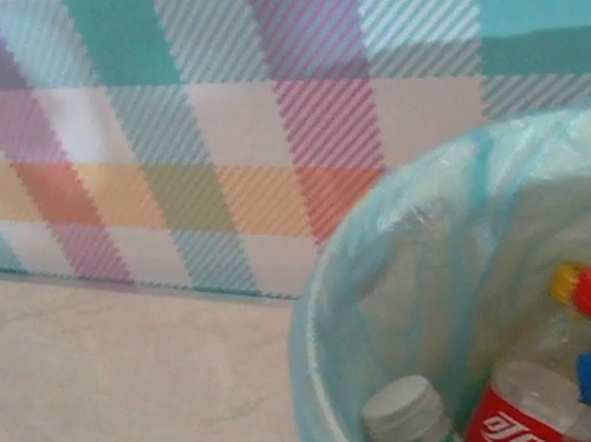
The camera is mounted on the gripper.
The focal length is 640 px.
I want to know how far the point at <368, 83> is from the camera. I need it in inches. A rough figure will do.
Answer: The point at <368, 83> is at a depth of 21 inches.
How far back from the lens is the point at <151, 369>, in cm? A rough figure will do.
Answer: The range from the camera to the point at <151, 369> is 68 centimetres.
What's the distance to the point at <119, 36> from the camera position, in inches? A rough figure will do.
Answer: From the viewpoint of this photo, the point at <119, 36> is 23 inches away.
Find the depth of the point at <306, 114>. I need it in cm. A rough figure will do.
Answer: In camera coordinates, the point at <306, 114> has a depth of 56 centimetres.
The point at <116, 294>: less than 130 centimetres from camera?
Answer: yes
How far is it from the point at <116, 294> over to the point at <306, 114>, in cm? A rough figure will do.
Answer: The real-world distance between the point at <116, 294> and the point at <306, 114> is approximately 36 centimetres.
